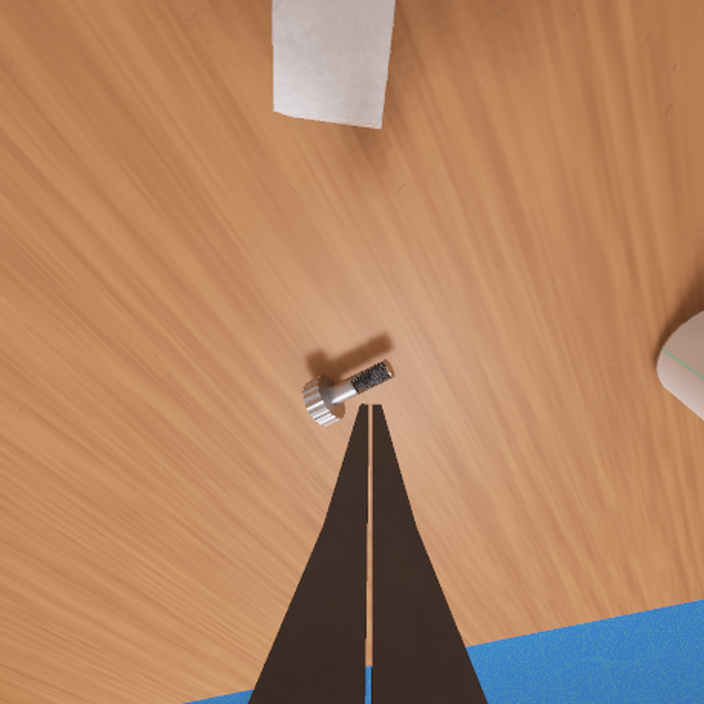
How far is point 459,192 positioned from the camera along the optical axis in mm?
137

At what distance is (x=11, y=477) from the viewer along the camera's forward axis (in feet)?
0.800

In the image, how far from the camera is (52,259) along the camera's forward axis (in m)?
0.165

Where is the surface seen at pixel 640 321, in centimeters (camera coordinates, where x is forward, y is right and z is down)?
(15.7, 13.5, -1.5)

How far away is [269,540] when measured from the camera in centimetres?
26.2

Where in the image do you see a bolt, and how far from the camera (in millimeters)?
(332, 396), 172 millimeters

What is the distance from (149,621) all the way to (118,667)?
0.123 meters

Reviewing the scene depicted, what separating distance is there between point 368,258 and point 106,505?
0.247 meters

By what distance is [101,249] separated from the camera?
6.33 inches

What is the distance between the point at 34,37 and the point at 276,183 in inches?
3.47

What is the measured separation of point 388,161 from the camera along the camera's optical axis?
134mm

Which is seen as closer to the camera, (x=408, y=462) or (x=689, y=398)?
(x=689, y=398)

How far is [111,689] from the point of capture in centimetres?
42.6

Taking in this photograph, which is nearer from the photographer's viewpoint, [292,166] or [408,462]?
[292,166]

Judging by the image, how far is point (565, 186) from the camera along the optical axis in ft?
0.436

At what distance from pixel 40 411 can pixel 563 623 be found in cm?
42.0

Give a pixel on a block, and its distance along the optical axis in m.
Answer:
[330, 49], 0.101 m

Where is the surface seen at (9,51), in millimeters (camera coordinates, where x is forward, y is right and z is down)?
(128, -116, -103)
